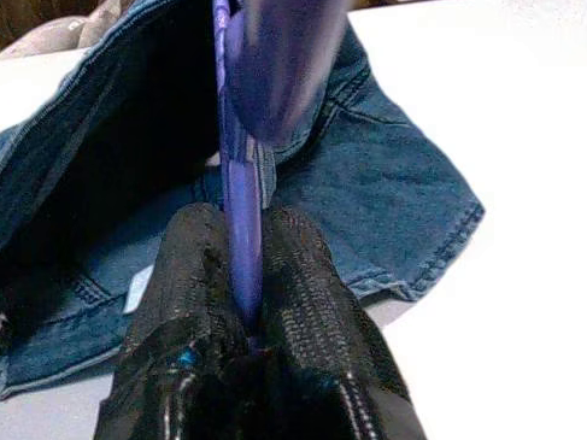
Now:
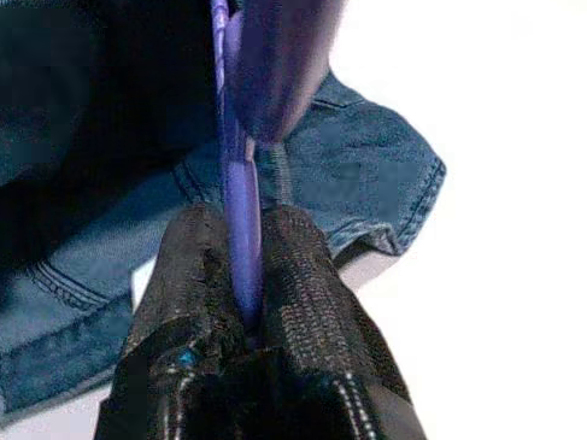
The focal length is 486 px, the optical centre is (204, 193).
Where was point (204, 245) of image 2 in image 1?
on the gripper
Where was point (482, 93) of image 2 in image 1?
[533, 135]
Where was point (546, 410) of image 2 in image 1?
out of view
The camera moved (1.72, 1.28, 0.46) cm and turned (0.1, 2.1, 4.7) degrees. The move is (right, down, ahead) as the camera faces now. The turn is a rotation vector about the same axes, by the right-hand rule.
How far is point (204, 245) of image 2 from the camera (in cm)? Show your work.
In image 1: it moves with the camera, so can't triangulate
Depth ≈ 7.5 cm
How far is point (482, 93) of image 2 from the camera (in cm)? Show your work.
In image 1: (533, 135)
Lens distortion: small
Without the rotation = (533, 135) rotated by (-0.1, -2.1, -4.7) degrees = (502, 112)
Parallax in x = 502 - 482 = 20 px
Pixels from centre = 502 - 204 = 298 px
Depth = (focal length * move right - pixels from centre * move ahead) / parallax = (486 * 1.72 - 298 * 0.46) / 20 = (835.92 - 137.08) / 20 = 698.84 / 20 = 34.9 cm
